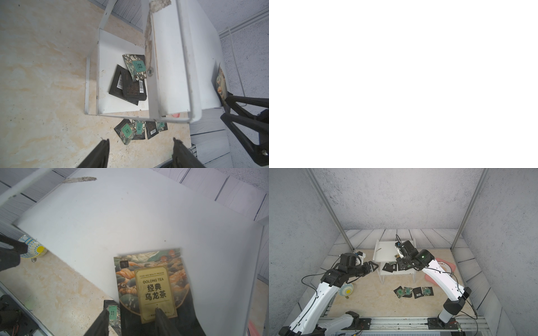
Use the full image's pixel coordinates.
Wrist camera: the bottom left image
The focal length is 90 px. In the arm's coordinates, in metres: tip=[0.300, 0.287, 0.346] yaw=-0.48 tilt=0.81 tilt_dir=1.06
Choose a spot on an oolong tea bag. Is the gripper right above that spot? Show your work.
Oolong tea bag: pixel (152, 284)
Spot straight below the gripper: (133, 311)
Error right in the image ≈ 0.021 m
Error up in the image ≈ 0.024 m
Image right, in the arm's axes = (cos(yaw), sin(yaw)) = (cos(-0.48), sin(-0.48)) = (0.887, -0.462)
Image up, in the arm's axes = (-sin(yaw), cos(yaw)) = (0.462, 0.887)
Move = error right × image right + error up × image up = 0.021 × (0.887, -0.462) + 0.024 × (0.462, 0.887) = (0.030, 0.012) m
Goal = tip + move = (0.300, 0.287) + (0.030, 0.012) = (0.330, 0.299) m
Length of the move = √(0.030² + 0.012²) = 0.032 m
Lined up (within 0.02 m)? 0.032 ≥ 0.02, so no
